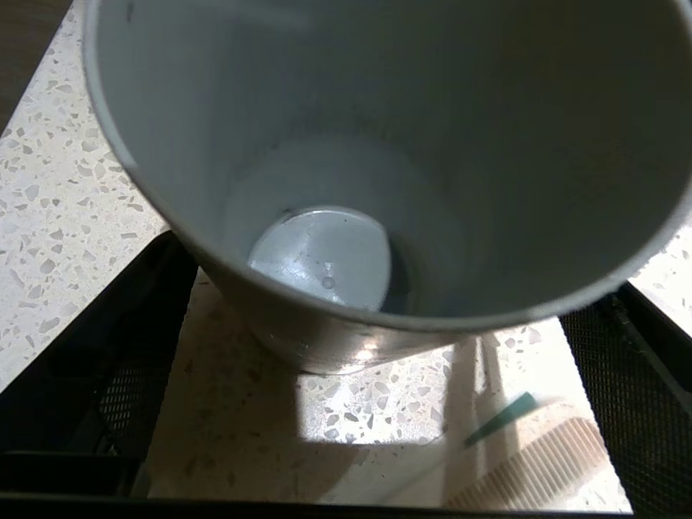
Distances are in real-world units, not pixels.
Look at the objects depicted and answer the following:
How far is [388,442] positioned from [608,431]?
0.067 m

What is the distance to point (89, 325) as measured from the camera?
8.5 cm

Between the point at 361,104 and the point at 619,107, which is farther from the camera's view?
the point at 361,104

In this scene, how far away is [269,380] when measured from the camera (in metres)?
0.148

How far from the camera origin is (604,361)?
0.325 ft

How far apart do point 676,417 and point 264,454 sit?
0.106 m

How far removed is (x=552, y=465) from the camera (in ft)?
0.488

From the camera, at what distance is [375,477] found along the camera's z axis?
5.59 inches

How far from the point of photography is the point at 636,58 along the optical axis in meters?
0.070

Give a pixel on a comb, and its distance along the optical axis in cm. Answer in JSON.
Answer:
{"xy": [543, 465], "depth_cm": 14.8}

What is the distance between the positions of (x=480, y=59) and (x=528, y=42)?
0.011 metres

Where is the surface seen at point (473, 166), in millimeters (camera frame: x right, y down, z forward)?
(30, -22, 113)

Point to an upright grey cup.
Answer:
(318, 144)

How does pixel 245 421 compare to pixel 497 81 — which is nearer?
pixel 497 81

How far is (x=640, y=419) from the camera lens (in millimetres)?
87

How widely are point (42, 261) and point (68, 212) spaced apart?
0.75 inches

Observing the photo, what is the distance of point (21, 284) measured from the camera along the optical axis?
0.492 ft

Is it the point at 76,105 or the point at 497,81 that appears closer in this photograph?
the point at 497,81

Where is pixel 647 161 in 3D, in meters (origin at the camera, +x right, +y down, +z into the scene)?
(0.042, -0.014, 0.066)
